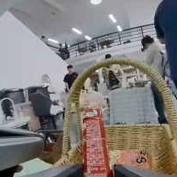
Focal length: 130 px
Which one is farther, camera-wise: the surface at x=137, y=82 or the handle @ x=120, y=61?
The surface at x=137, y=82, by depth.

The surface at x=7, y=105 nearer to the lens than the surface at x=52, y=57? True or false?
True.

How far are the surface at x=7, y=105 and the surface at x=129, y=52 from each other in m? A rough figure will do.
Estimated: 5.1 meters.

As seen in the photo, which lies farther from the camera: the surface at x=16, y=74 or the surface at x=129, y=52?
The surface at x=129, y=52, it's more distant.

